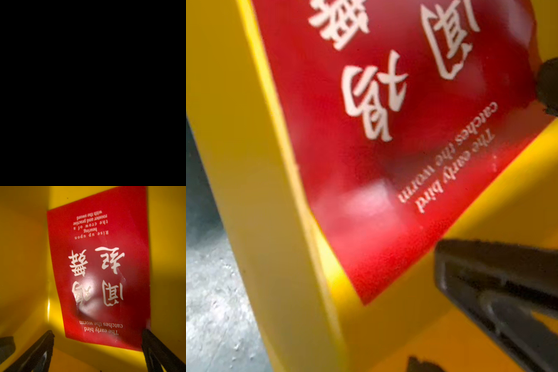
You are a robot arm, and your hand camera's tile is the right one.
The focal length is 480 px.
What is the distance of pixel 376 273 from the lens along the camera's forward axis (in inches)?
5.20

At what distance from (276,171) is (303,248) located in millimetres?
12

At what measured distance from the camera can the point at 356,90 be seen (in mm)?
113

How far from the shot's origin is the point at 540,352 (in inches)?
4.76

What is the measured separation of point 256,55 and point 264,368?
18.0 cm

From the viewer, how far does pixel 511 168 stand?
0.174m

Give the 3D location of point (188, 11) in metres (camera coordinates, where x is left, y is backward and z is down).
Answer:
(0.032, -0.076, -0.028)

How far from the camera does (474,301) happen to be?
0.121 m

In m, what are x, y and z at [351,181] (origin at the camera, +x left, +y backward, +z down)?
(0.006, -0.119, -0.002)

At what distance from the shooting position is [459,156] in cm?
14.1

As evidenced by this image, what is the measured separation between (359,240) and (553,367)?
0.161 ft

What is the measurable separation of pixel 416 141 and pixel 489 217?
0.175 ft

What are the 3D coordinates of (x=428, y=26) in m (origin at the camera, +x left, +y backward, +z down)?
(-0.014, -0.122, -0.039)

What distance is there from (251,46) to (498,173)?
10.7 centimetres

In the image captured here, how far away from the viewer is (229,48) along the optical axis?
2.71 inches

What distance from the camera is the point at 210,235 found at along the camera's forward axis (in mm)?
190

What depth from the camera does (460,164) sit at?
0.466 feet
